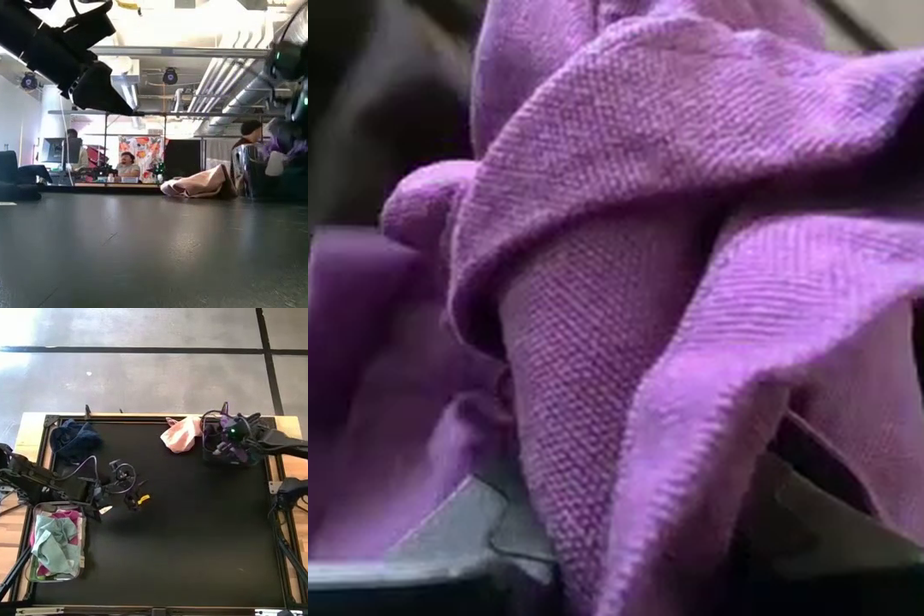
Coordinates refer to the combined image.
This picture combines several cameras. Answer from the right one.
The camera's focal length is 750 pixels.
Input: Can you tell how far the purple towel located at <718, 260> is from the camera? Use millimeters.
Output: ~87 millimeters
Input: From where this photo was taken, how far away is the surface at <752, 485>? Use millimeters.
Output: ~74 millimeters
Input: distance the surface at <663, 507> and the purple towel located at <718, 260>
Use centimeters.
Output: ~2.9 centimeters
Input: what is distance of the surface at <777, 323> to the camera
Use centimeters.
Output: ~7.9 centimeters
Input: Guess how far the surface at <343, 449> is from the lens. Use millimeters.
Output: ~132 millimeters
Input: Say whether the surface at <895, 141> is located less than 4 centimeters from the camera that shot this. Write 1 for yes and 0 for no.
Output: 0
